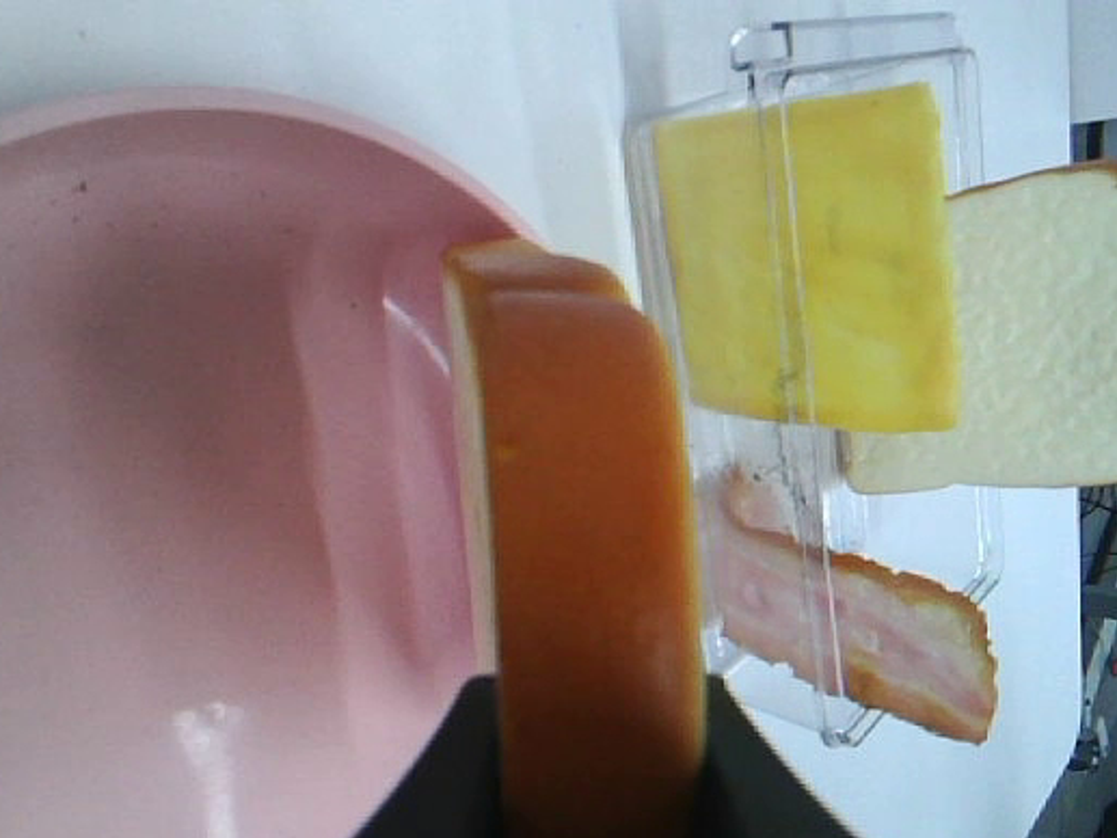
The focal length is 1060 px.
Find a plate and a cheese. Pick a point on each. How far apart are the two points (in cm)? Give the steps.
Plate: at (189, 638), depth ≈ 19.7 cm
Cheese: at (822, 325), depth ≈ 26.8 cm
Gap in the image plane ≈ 14.8 cm
Depth gap = 26.8 − 19.7 = 7.1 cm
Straight-line distance = √(gap in the image plane² + depth gap²) = √(14.8² + 7.1²) = 16.4 cm
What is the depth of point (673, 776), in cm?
9.0
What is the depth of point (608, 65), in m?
0.29
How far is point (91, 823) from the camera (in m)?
0.18
